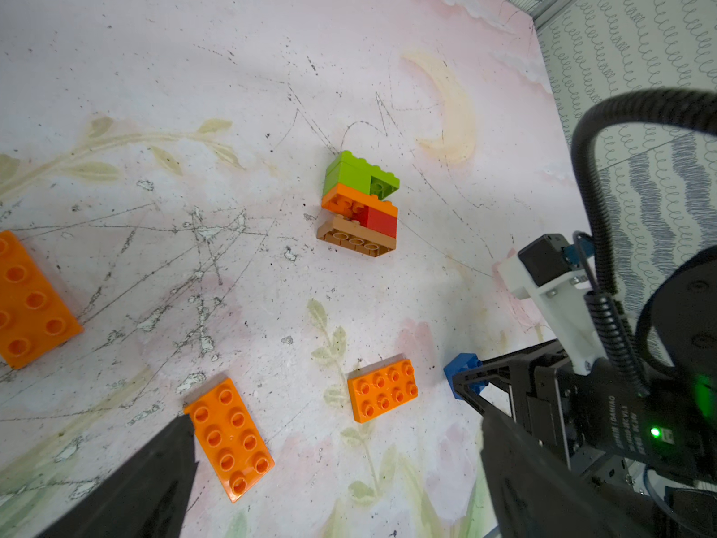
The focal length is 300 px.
Length of the straight line joining the surface at (205,441) and the surface at (506,232)?
My estimate is 40.8 centimetres.
How far does the camera sit from the surface at (362,236)?
25.2 centimetres or so.
depth from camera for the surface at (184,99)
I'd estimate 22.4 centimetres.
Please determine whether the surface at (368,432) is closer to the camera than the surface at (205,441). (yes/no)
no
